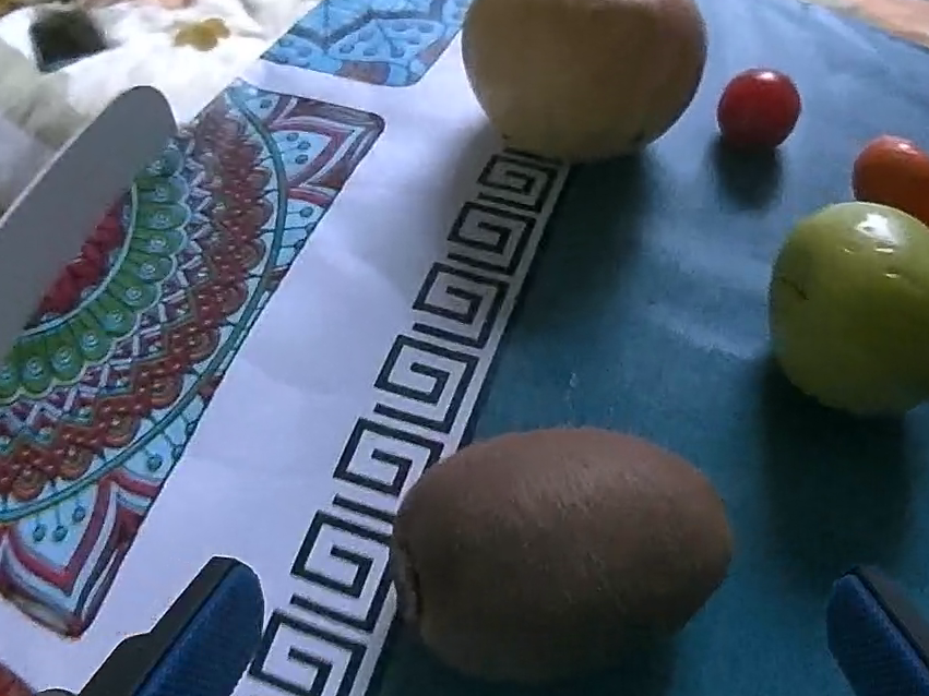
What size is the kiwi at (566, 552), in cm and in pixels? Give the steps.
True size: about 6.3 cm
Endpoints: (394, 579), (729, 527)
Size in the image = sqrt((729 - 394)^2 + (579 - 527)^2) = 339 px
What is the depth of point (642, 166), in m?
0.21
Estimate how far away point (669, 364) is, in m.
0.17
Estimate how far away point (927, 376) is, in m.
0.14
